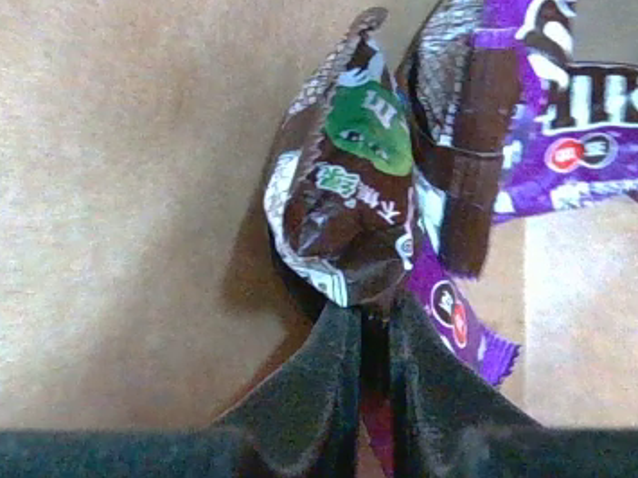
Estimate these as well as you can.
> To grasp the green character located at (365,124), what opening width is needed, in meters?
Approximately 0.017 meters
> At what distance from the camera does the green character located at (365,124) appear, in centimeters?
Approximately 13.2 centimeters
